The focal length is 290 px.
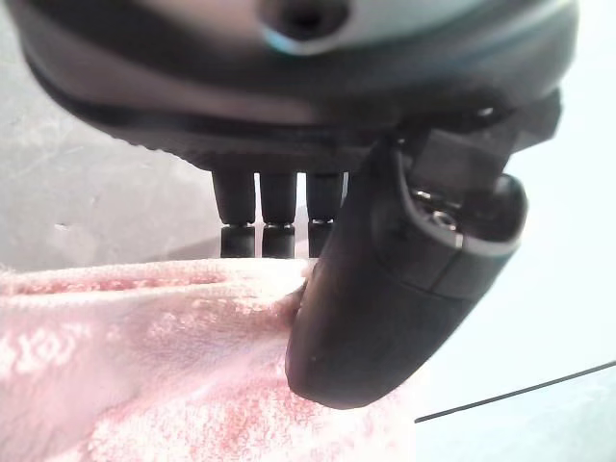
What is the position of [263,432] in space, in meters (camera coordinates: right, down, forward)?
(-0.020, 0.082, 0.125)

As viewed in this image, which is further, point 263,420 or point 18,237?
point 18,237

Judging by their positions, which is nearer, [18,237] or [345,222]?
[345,222]

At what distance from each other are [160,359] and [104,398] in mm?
30

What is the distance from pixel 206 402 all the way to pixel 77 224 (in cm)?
16.2

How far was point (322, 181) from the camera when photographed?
13.3 centimetres

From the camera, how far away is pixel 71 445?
11.8 cm

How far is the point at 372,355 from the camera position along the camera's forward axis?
0.215ft

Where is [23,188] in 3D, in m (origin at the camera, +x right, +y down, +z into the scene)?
(-0.187, -0.036, 0.188)

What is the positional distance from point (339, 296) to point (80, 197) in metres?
0.217

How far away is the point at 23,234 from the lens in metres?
0.193

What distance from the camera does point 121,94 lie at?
0.050m

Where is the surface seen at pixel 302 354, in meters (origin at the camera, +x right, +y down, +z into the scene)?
(-0.002, 0.031, 0.080)

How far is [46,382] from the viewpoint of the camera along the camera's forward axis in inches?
4.49

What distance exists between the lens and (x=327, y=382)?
78 millimetres

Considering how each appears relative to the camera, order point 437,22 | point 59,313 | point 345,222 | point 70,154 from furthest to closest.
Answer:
point 70,154
point 59,313
point 345,222
point 437,22

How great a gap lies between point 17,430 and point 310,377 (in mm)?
128

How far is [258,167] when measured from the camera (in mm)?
98

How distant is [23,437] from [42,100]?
0.616ft

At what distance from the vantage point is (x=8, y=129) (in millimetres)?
177

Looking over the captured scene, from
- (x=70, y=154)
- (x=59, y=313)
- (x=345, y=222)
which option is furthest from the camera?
(x=70, y=154)

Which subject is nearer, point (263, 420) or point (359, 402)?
point (359, 402)

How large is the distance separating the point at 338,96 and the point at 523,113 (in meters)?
0.033
